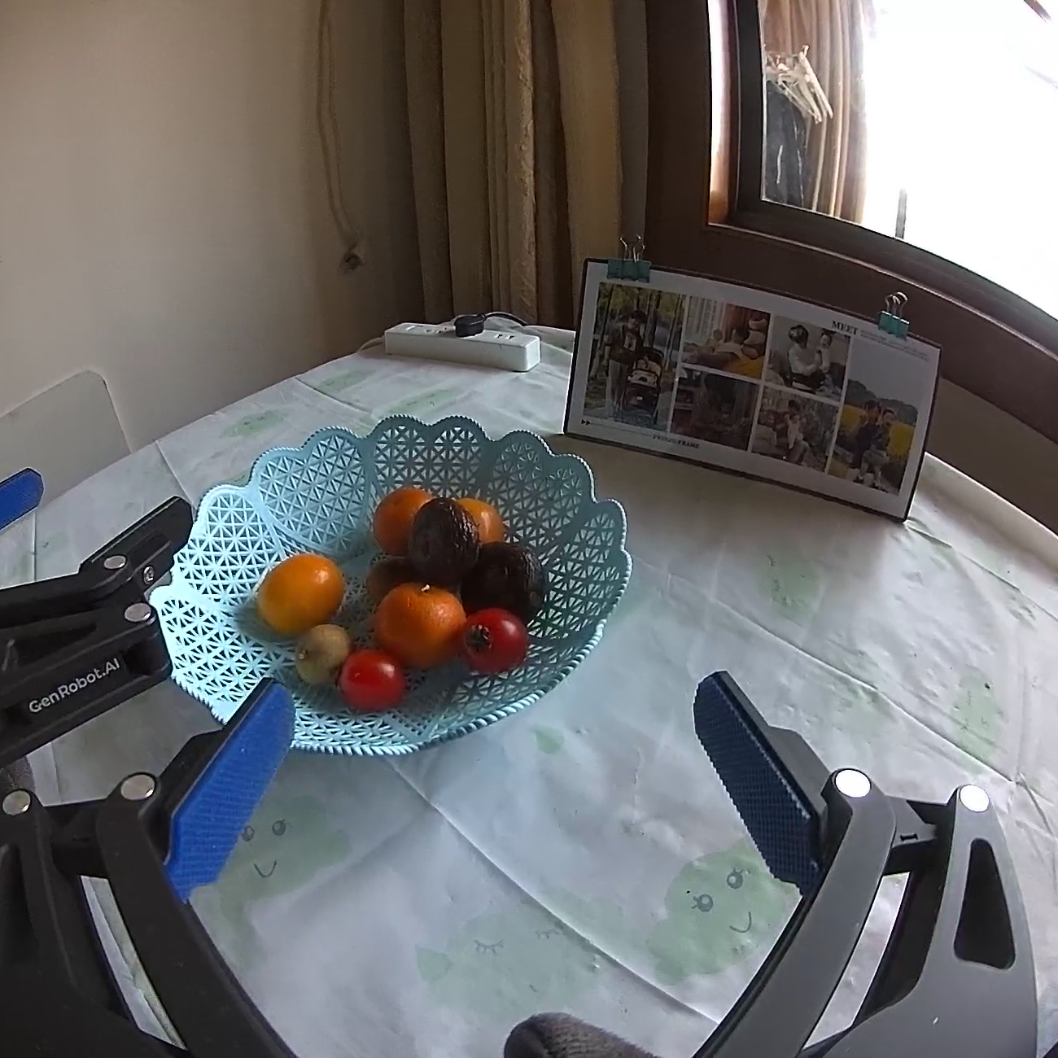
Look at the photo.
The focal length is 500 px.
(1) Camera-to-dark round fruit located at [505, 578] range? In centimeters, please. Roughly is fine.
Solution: 22cm.
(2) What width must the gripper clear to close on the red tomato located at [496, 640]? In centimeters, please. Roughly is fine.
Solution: 3cm.
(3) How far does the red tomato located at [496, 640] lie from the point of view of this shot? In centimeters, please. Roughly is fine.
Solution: 19cm.
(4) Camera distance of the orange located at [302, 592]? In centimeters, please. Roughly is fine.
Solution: 22cm.
